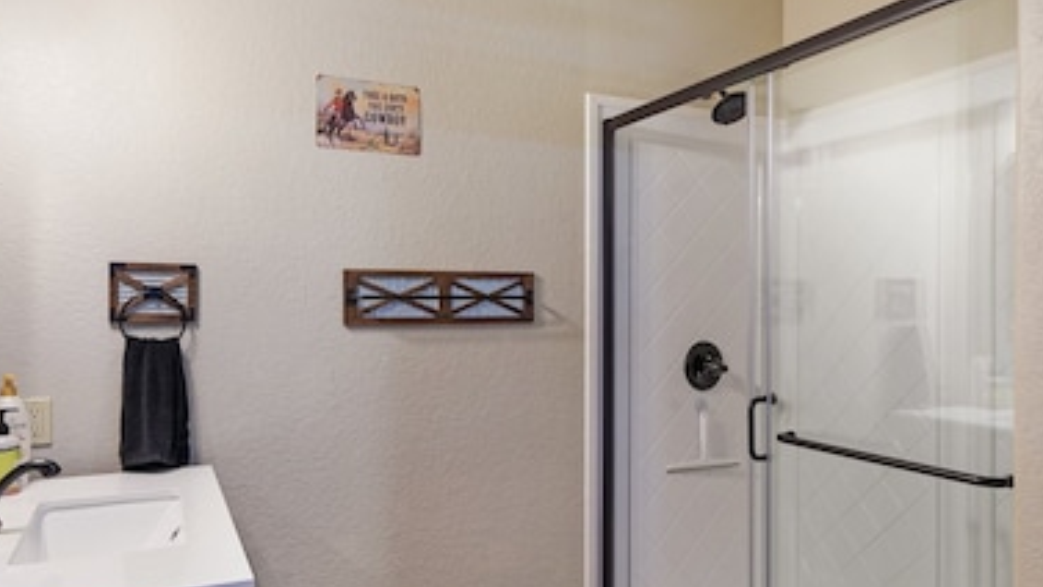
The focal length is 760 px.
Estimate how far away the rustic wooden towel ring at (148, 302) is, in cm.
195.3
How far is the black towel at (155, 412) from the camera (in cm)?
191.4
